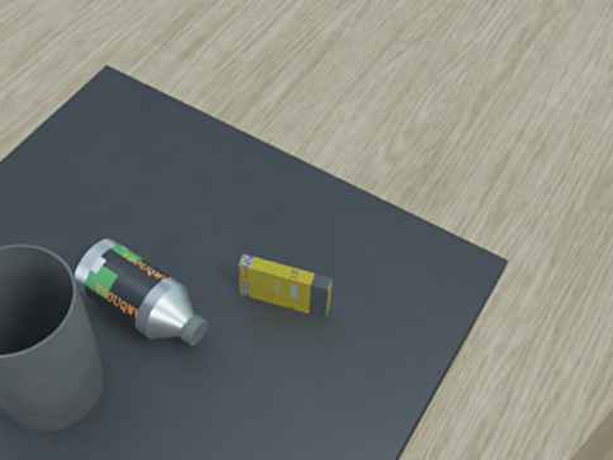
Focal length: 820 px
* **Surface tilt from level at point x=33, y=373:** 89°
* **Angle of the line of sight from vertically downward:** 35°
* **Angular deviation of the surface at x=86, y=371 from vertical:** 2°
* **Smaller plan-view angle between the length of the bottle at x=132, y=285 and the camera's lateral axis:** 35°
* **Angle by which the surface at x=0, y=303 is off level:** 89°
